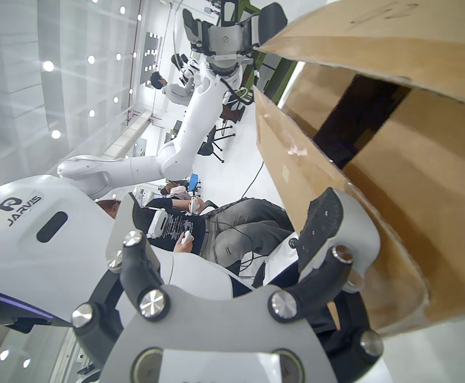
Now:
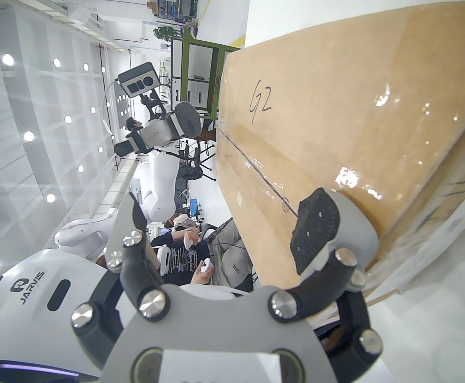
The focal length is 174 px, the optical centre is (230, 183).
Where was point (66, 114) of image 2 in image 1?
[91, 53]
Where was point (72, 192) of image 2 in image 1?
[79, 133]
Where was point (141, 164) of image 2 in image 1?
[152, 126]
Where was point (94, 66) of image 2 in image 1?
[132, 11]
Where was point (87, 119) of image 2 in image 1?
[109, 64]
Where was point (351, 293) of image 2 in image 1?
on the gripper
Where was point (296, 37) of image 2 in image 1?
out of view
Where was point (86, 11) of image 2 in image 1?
out of view
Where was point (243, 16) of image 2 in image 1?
out of view
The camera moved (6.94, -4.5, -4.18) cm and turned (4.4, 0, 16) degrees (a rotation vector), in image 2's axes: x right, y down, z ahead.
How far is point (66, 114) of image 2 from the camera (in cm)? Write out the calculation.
In image 1: (91, 53)
Lens distortion: too large to triangulate
Estimated depth: about 426.4 cm
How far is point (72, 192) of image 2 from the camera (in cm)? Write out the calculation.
In image 1: (79, 133)
Lens distortion: too large to triangulate
Estimated depth: about 446.2 cm
